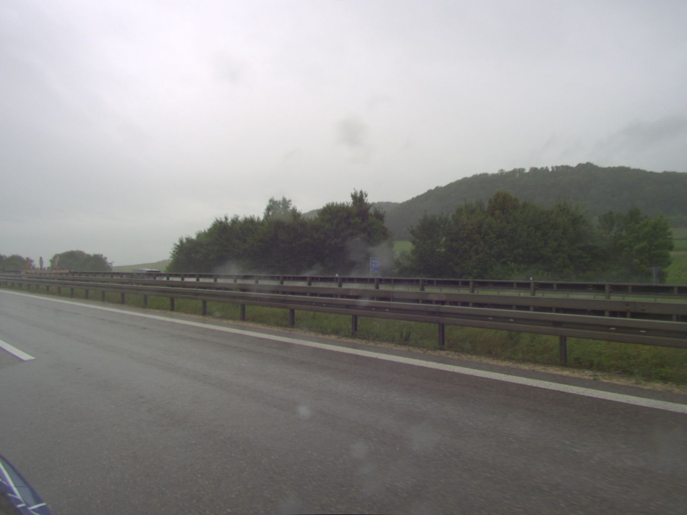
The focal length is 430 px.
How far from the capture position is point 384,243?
186 ft

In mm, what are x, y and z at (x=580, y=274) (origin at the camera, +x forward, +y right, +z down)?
(51035, 28135, 1907)

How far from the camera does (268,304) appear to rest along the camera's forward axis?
10.3m

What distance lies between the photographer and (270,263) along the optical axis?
206 ft

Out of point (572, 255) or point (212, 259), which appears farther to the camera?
point (212, 259)

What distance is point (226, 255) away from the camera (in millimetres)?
67574

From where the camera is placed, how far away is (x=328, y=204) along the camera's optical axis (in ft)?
201

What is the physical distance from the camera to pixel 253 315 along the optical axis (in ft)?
38.6

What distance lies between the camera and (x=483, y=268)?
4986 centimetres

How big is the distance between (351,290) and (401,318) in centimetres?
152

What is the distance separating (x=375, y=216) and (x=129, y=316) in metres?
48.3

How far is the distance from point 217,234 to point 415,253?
33.1 m

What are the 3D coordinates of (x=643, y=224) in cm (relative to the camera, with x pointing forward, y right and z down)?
(4869, 3400, -366)

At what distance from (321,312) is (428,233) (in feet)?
149

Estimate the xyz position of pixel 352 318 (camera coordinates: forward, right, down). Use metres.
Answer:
(10.02, 0.20, 1.38)

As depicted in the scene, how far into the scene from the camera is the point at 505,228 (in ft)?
168

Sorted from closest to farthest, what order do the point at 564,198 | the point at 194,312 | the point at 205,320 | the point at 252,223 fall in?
the point at 205,320
the point at 194,312
the point at 564,198
the point at 252,223

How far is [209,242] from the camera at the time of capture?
68.3 metres

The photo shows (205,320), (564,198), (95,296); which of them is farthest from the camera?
(564,198)

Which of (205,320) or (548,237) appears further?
(548,237)

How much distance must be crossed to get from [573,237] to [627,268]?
6.55 m

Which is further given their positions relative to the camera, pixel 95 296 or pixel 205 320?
pixel 95 296

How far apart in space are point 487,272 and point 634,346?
45.8m
